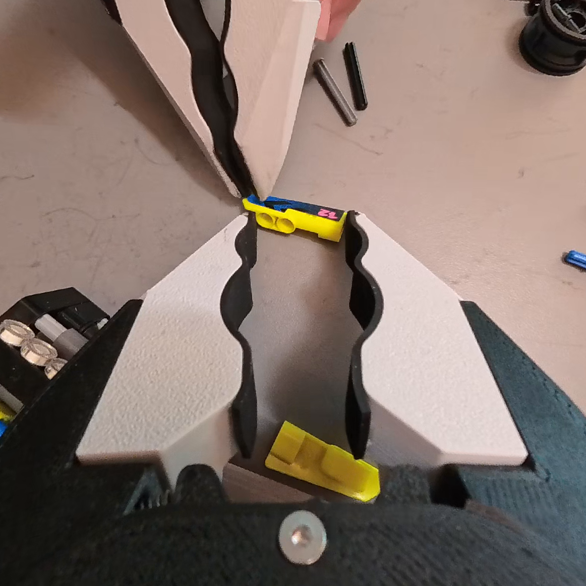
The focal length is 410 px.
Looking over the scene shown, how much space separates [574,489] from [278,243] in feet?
0.371

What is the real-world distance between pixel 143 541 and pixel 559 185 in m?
0.174

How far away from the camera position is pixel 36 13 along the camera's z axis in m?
0.173

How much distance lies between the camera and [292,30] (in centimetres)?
10.3

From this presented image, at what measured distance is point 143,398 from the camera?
7.3 centimetres

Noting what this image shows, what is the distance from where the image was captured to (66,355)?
116 millimetres

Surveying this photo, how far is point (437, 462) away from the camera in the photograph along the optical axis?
65 mm

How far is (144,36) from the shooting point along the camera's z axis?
118 mm

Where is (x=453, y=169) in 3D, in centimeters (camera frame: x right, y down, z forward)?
(6.4, -5.0, 15.5)

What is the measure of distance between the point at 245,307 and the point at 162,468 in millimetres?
51

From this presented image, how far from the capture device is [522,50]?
0.162 metres

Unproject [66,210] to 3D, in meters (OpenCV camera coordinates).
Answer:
(-0.087, -0.033, 0.157)

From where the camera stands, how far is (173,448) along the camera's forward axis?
0.219ft

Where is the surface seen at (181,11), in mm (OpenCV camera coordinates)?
(-33, -85, 114)

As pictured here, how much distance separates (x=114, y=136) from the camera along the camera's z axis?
162 millimetres
